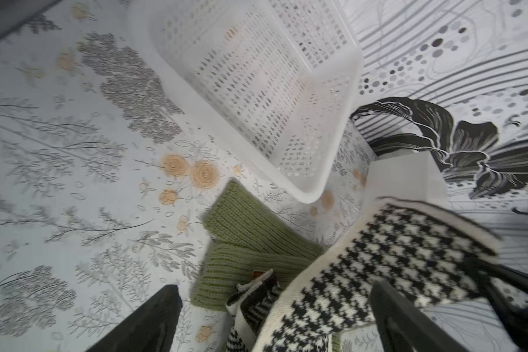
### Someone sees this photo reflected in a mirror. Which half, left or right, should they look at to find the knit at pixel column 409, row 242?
left

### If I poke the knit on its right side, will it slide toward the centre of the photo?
yes

